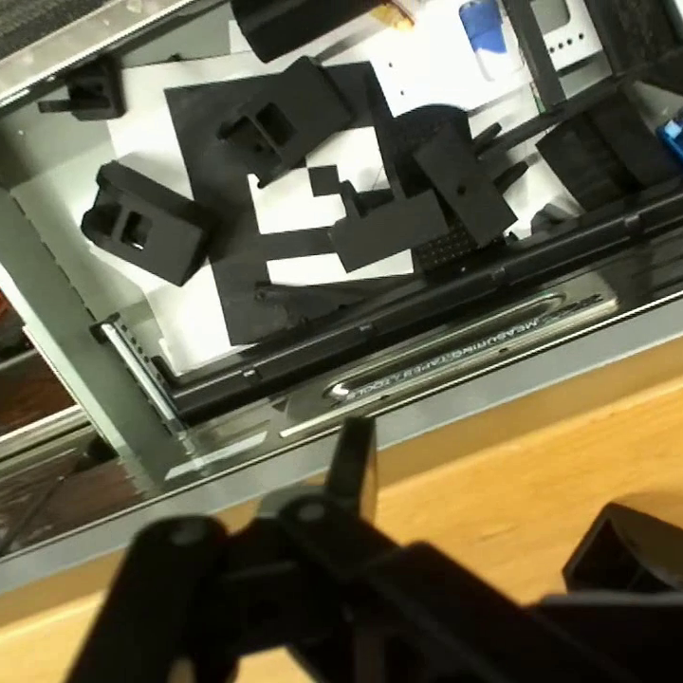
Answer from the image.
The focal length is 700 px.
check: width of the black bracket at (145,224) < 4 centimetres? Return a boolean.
False
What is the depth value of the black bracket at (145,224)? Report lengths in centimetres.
46.2 centimetres.
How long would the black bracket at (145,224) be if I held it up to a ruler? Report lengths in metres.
0.084 metres.
